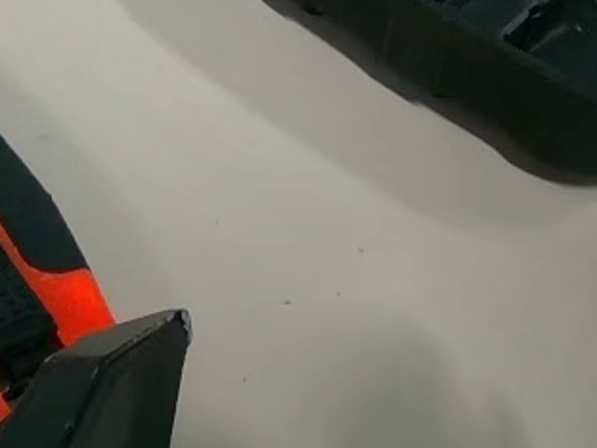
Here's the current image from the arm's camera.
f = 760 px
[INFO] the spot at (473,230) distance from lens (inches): 7
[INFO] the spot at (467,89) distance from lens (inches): 7
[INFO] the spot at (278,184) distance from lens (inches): 7
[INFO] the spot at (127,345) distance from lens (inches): 3
